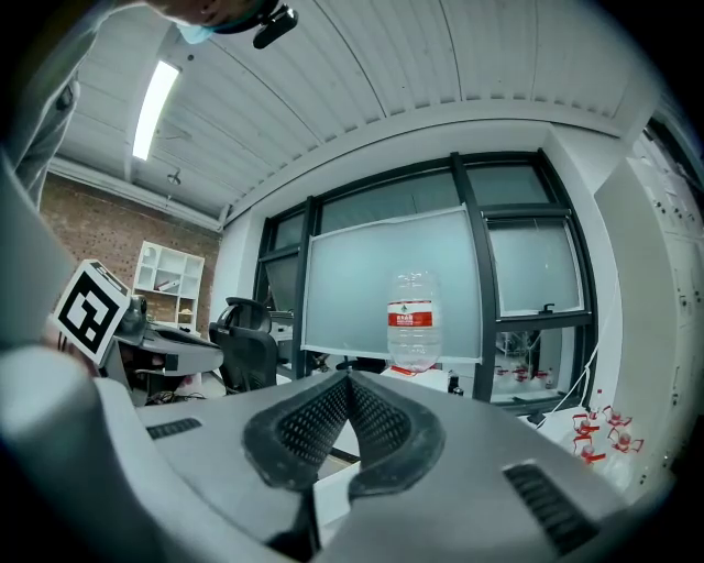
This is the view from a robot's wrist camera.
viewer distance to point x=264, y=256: 209.9 cm
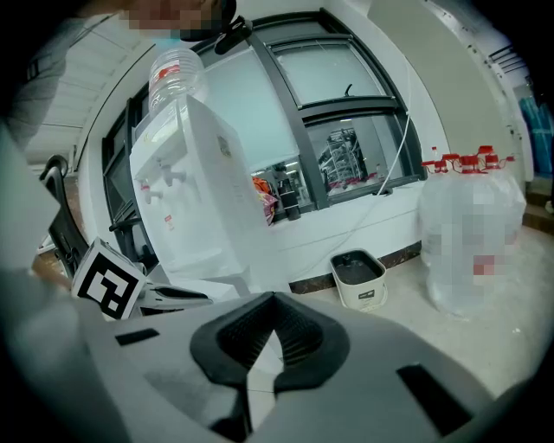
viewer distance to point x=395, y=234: 52.3 cm
